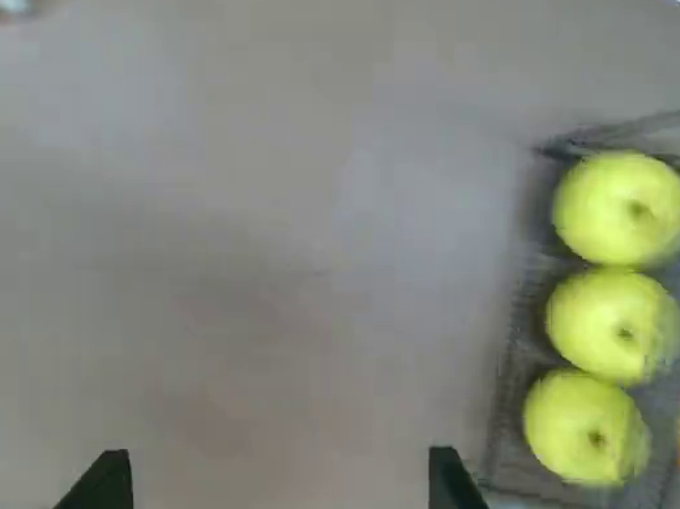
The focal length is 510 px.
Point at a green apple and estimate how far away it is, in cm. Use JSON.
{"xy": [625, 209], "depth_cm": 46.1}
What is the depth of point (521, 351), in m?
0.575
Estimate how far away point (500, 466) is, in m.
0.586
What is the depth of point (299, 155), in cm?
58.5
